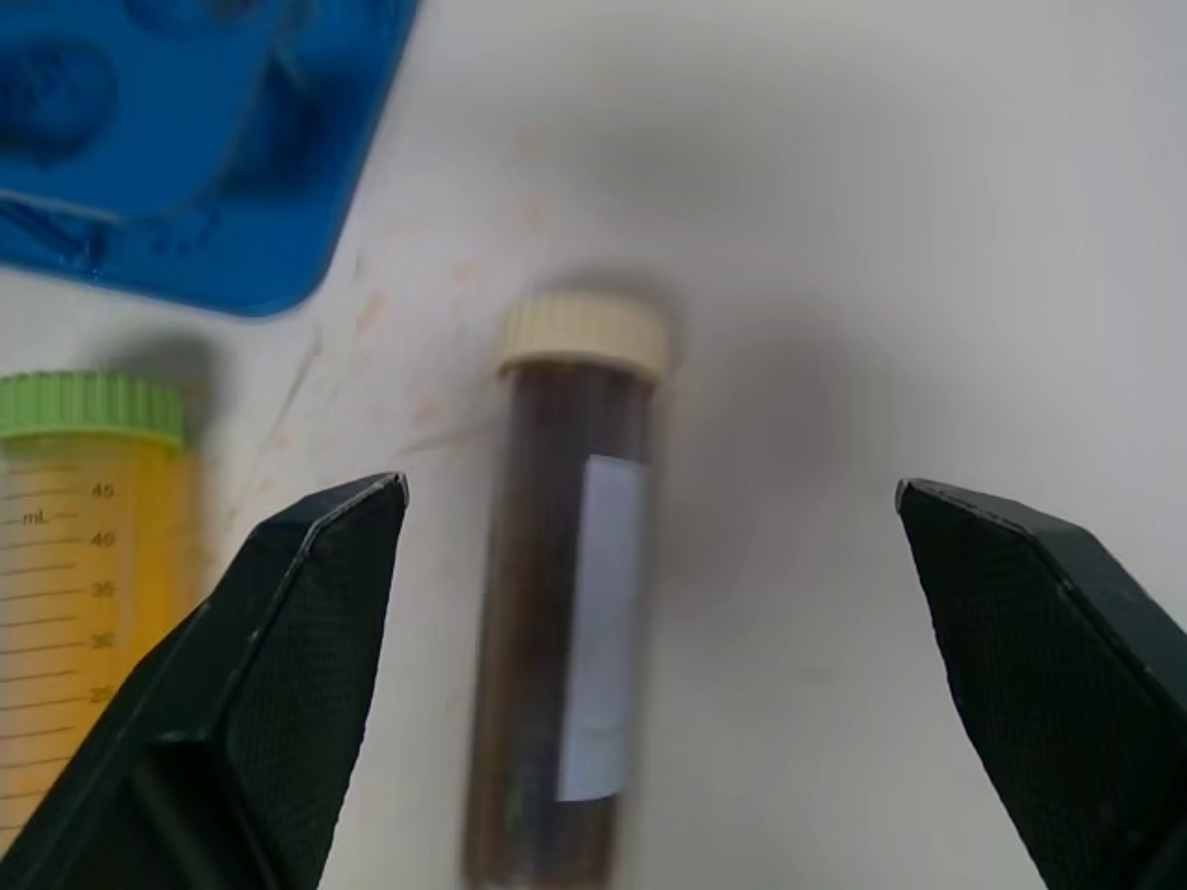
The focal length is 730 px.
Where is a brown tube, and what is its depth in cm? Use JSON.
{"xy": [568, 657], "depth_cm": 13.2}
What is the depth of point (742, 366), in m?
0.17
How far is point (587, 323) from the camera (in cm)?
14.5
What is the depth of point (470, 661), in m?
0.15
